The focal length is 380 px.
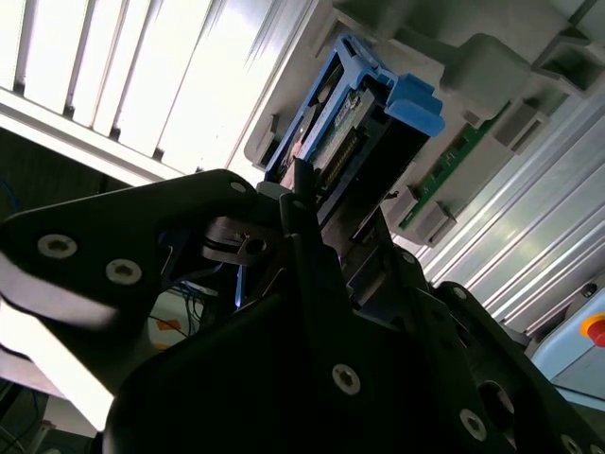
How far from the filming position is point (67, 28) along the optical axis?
282 millimetres

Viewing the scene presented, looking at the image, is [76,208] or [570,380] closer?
[76,208]

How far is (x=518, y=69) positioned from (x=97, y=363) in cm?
18.6

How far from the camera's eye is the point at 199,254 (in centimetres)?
10.5

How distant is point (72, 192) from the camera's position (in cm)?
128.1

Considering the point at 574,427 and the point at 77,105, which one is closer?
the point at 574,427

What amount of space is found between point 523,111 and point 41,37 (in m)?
0.384

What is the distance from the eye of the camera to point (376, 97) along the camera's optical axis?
13.1 cm

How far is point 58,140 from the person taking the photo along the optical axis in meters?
0.329

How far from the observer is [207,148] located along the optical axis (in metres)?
0.335

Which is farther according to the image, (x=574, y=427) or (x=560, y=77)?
(x=560, y=77)

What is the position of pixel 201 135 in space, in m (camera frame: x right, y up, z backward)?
(-0.088, 0.078, -0.329)

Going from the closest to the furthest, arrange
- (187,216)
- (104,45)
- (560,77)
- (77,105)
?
(187,216) < (560,77) < (104,45) < (77,105)

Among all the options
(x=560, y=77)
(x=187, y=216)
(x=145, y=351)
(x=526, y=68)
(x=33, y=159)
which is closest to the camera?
(x=145, y=351)

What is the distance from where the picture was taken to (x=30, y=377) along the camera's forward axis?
8.0 centimetres

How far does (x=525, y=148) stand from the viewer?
0.306 m

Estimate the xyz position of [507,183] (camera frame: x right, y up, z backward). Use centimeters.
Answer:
(19.6, 4.0, -35.3)

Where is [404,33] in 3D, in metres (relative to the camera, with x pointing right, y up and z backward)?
(0.076, 0.141, -0.274)

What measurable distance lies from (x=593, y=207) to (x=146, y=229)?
43.4cm

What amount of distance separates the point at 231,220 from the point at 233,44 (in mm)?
232

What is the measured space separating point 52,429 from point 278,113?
223.9 cm

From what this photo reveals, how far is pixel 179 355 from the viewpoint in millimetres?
64

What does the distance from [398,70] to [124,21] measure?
212 mm
